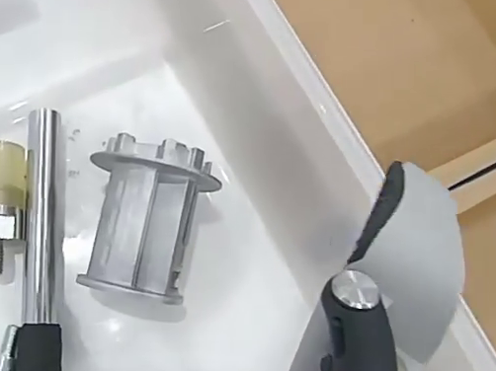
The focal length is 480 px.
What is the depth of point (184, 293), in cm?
22.5
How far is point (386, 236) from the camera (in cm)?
9.2
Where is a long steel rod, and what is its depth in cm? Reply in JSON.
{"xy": [40, 223], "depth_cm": 22.5}
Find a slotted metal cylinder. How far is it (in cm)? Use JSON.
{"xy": [146, 223], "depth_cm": 20.6}
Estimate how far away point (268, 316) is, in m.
0.22
